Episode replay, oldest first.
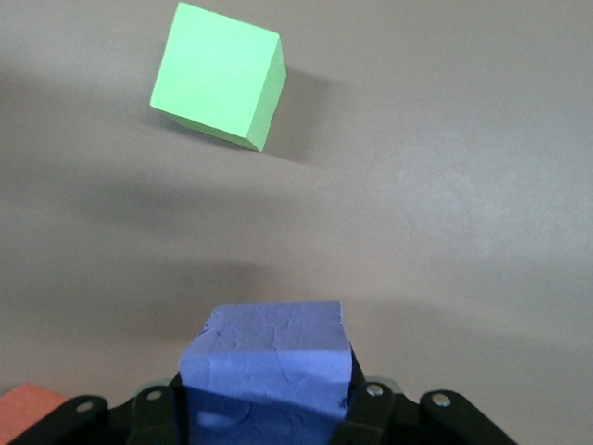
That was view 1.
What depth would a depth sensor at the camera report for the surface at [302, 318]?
161 mm
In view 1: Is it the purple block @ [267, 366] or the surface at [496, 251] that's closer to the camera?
the purple block @ [267, 366]
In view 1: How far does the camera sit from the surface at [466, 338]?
260 mm
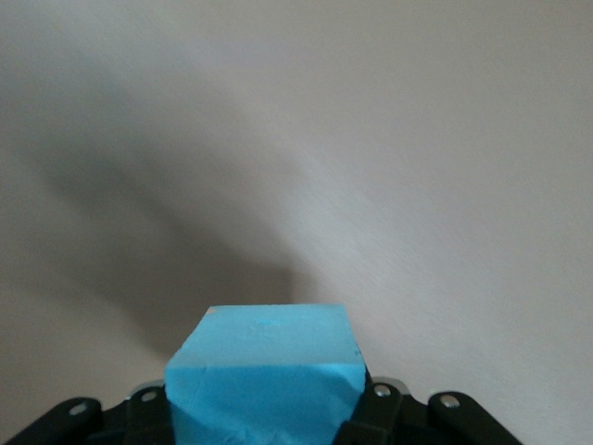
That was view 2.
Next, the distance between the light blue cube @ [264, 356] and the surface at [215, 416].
23 mm
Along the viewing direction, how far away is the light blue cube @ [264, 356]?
117 mm
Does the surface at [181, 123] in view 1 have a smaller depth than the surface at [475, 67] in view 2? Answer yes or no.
no
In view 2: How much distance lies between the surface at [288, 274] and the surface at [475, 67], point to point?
160 mm
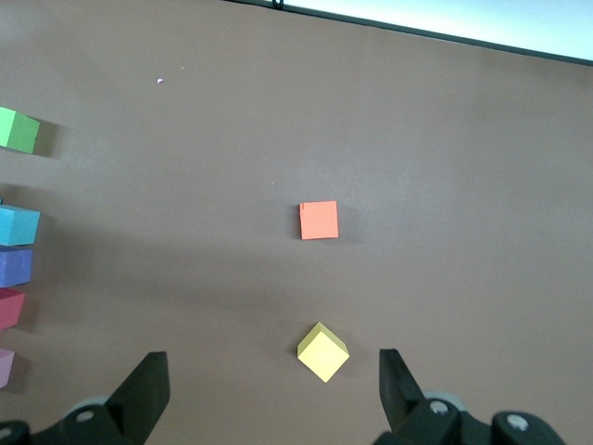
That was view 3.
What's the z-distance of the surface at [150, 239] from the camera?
641 mm
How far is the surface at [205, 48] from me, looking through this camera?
635 mm
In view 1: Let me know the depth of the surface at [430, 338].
263 mm
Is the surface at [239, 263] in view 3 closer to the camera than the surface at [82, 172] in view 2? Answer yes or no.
no
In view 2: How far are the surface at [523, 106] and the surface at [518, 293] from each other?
113 mm
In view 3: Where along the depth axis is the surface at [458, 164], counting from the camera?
642 mm
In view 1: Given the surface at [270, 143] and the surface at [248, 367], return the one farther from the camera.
the surface at [270, 143]
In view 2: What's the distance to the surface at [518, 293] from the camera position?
221 mm
